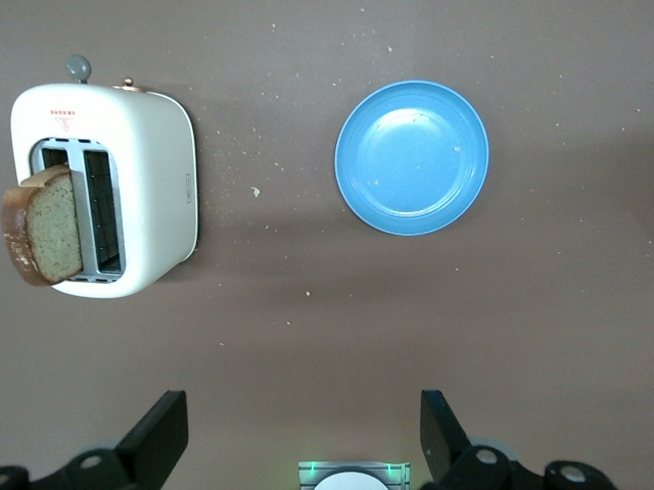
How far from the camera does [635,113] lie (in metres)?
0.512

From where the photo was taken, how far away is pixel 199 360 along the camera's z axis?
0.635 meters

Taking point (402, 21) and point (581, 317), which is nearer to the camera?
point (402, 21)

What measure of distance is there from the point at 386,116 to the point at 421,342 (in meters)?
0.340

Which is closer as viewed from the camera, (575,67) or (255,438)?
(575,67)

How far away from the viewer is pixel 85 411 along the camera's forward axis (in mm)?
670

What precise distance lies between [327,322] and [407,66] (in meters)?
0.375

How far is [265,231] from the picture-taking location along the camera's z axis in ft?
1.868

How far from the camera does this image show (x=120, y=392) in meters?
0.657

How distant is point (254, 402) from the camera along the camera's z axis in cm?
65.5

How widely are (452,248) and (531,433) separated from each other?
1.182 feet

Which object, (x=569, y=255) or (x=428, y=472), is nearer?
(x=569, y=255)

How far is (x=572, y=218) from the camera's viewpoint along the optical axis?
55.4 centimetres

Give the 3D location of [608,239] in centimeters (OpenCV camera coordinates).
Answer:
(39.7, -1.4, 56.0)

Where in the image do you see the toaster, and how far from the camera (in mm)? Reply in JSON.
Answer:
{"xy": [154, 184], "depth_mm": 421}

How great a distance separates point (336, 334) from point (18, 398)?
21.77 inches

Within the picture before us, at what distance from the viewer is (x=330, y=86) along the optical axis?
512mm

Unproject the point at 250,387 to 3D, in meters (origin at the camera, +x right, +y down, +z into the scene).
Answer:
(-0.130, 0.226, 0.647)
